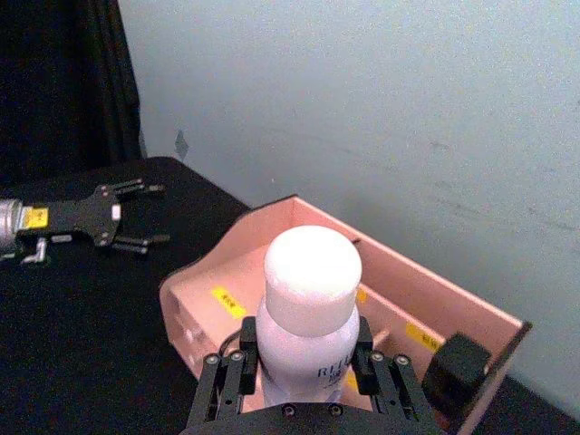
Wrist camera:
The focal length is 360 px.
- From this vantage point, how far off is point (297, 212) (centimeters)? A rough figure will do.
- 45 cm
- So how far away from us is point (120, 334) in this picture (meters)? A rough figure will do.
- 0.42 m
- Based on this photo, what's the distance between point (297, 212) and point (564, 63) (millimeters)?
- 290 mm
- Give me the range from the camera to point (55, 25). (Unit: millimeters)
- 816 mm
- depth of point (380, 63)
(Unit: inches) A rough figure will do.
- 16 in
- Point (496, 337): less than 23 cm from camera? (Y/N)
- N
